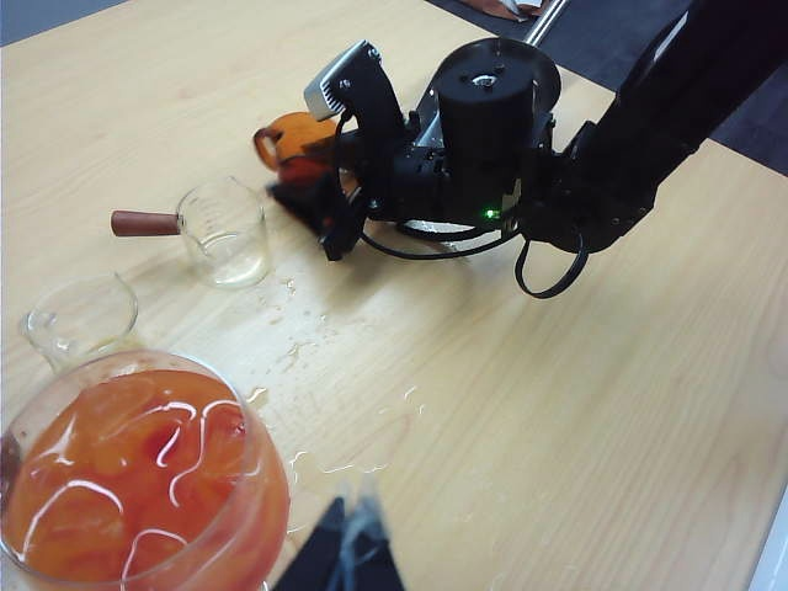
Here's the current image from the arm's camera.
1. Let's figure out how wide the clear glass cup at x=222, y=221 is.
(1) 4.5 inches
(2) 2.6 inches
2
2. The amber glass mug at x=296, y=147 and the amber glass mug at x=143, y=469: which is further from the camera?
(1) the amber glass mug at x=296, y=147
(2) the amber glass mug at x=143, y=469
1
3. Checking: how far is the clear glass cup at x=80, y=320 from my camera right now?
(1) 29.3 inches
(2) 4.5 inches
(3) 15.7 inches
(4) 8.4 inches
3
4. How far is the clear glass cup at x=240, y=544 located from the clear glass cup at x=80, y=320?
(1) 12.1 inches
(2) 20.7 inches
1
